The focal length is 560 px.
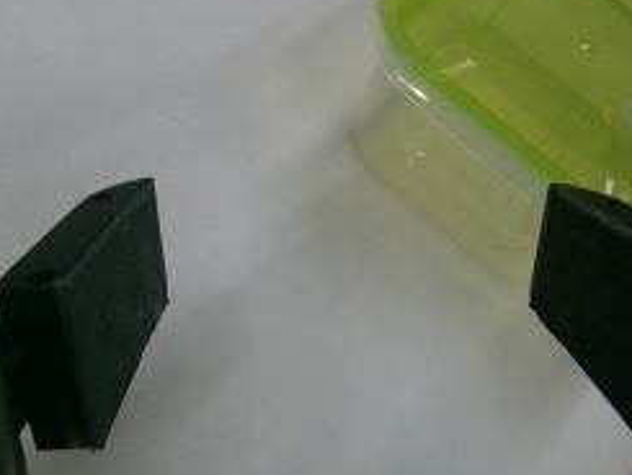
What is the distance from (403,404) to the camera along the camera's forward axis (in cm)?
14.6

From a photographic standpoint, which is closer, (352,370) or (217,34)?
(352,370)

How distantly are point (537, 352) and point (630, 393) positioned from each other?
0.09m

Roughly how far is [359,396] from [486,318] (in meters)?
0.05

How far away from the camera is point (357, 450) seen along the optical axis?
135 mm

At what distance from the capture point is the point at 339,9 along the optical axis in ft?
0.74

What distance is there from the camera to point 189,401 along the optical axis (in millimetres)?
126

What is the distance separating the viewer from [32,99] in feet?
0.49

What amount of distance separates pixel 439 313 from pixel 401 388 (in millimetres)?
28

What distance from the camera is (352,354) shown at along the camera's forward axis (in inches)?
5.82

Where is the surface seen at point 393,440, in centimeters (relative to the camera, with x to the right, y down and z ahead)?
(1.9, 5.1, 14.0)

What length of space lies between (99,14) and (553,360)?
17.8 centimetres

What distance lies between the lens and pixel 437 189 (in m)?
0.18

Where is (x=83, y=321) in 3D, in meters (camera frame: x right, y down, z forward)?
(-0.031, 0.011, 0.076)

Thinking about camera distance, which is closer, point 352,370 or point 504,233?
point 352,370

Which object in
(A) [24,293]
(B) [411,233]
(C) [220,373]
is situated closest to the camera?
(A) [24,293]

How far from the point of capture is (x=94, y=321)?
7.9 centimetres

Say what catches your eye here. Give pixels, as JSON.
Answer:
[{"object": "lime-green lidded plastic container", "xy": [553, 89]}]
